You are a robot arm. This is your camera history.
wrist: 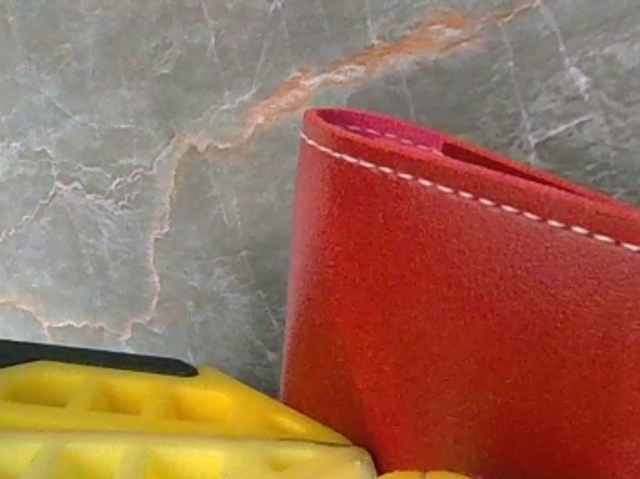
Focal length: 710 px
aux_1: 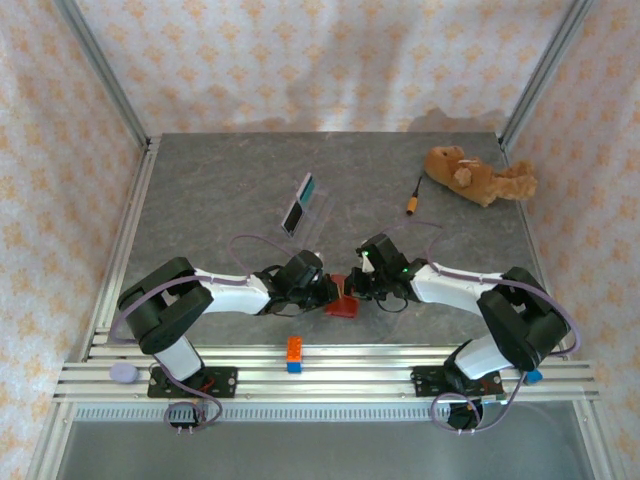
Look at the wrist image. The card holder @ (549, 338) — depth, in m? 0.081
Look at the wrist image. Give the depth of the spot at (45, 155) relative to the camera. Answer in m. 0.194
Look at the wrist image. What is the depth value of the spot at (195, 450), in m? 0.103
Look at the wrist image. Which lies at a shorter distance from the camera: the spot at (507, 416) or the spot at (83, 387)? spot at (507, 416)
